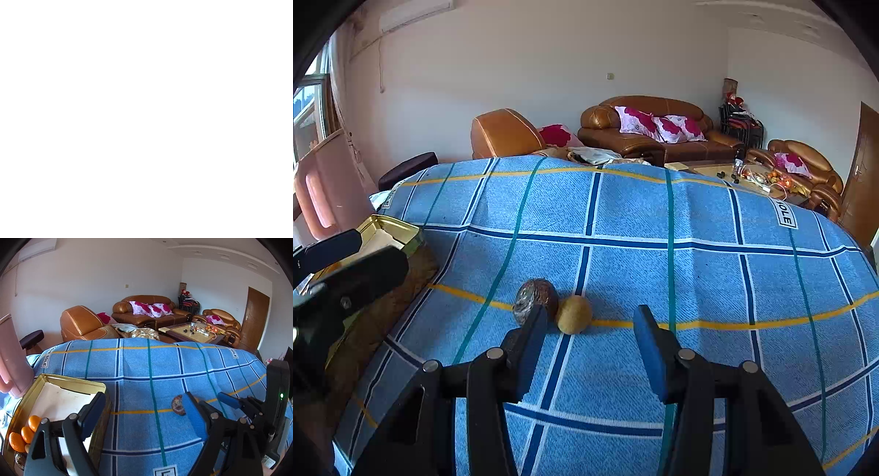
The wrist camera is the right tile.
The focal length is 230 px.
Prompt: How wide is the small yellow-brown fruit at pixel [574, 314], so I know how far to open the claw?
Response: My estimate is 2.5 centimeters.

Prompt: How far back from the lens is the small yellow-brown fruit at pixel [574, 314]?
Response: About 15.2 centimeters from the camera.

